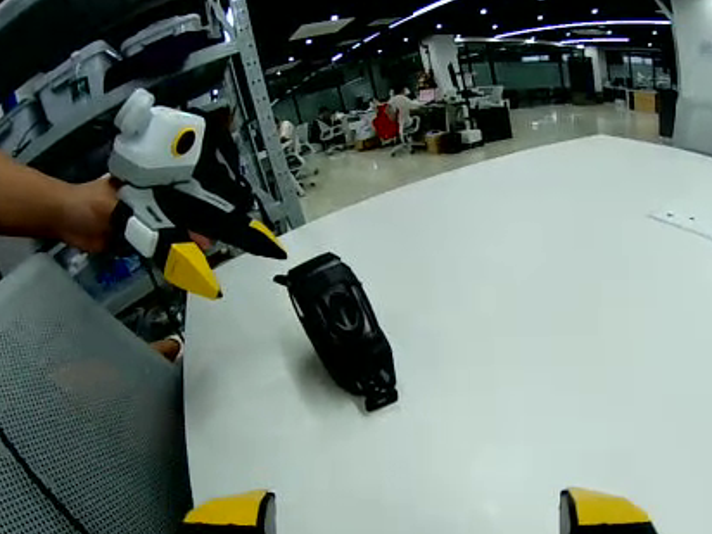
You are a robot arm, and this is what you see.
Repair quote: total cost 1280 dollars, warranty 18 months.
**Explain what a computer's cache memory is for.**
It keeps frequently used data close to the processor so it can be reached faster.

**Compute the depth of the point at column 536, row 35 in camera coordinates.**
509 centimetres

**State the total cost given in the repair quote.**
1280 dollars

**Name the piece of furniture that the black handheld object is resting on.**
A white table

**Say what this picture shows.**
A hand holds a white, black and yellow gripper near a black object on a white table, with an office in the background.

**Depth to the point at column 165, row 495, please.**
20 centimetres

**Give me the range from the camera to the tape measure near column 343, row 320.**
23 centimetres

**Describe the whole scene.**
A large white table fills much of the view, with a black object lying on it and a hand-held gripper with yellow tips close by. Metal shelves holding bins stand on the left. Behind the table is an open office with desks, chairs and bright ceiling lights.

